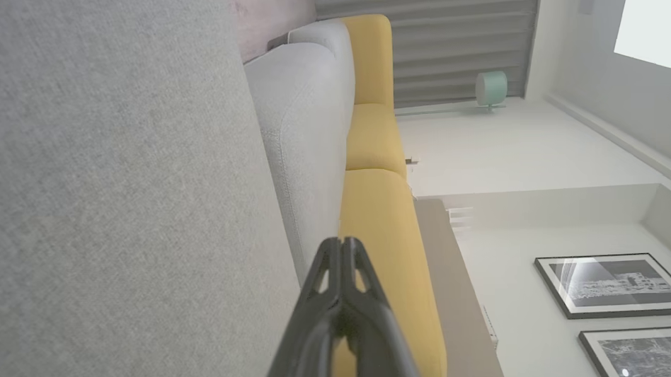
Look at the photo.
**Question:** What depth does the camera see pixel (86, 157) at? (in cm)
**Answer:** It's roughly 15.3 centimeters from the lens.

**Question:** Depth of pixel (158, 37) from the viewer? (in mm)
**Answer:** It's 217 millimeters away.

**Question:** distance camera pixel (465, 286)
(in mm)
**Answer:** Close to 1416 millimeters.

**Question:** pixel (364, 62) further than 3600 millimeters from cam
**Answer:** no

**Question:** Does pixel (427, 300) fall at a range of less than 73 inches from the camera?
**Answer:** yes

